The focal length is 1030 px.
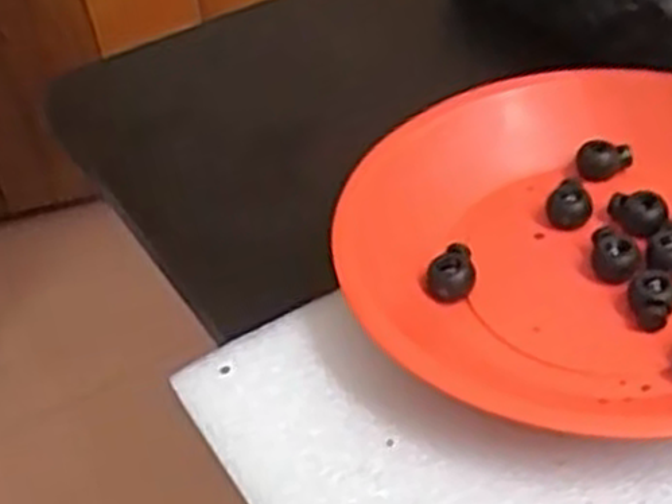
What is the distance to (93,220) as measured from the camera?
1.664 meters

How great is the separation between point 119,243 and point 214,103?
1153 millimetres

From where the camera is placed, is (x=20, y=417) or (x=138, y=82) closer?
(x=138, y=82)

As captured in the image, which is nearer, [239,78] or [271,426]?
[271,426]

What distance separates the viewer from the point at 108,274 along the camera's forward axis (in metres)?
1.622

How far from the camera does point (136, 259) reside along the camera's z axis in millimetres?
1639

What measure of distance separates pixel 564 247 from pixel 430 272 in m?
0.055

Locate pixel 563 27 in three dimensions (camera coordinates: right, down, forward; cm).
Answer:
(11.2, -11.0, 50.5)

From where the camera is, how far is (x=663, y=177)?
1.355 feet

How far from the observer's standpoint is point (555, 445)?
1.064 ft

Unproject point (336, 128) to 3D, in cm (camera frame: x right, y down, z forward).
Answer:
(0.0, -5.9, 49.9)

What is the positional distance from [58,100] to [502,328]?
289 millimetres

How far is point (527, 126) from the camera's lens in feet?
1.409

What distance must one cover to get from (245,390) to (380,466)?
59mm

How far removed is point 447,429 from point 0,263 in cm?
139.3

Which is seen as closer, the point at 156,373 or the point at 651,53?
the point at 651,53

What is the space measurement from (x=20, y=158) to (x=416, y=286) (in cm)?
128.7

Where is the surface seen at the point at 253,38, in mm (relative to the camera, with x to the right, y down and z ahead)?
(-44, -114, 558)

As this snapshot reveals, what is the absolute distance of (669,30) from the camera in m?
0.450

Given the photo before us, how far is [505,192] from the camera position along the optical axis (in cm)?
42.0

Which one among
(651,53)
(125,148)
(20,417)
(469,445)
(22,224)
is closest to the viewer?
(469,445)

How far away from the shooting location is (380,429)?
338 mm

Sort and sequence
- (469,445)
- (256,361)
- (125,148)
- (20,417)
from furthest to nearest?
(20,417) → (125,148) → (256,361) → (469,445)
